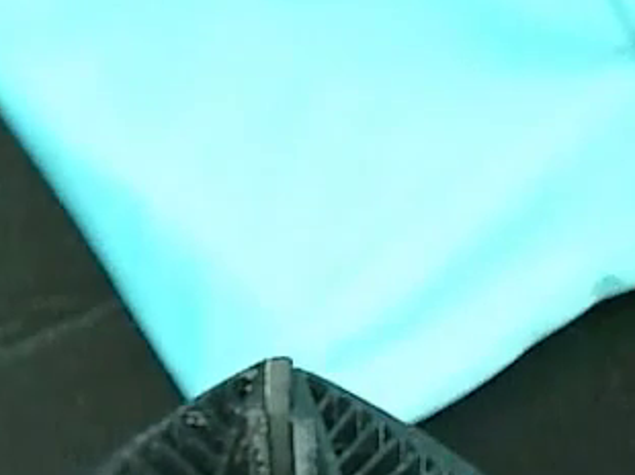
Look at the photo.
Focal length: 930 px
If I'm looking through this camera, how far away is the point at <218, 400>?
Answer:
0.126 m.
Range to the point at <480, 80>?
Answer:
0.237 m.
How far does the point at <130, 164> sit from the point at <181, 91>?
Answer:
0.023 m.
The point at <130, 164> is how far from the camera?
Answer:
0.241 m.
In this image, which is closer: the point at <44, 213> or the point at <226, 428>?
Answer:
The point at <226, 428>.
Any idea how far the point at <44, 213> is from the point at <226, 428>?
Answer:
0.151 m.
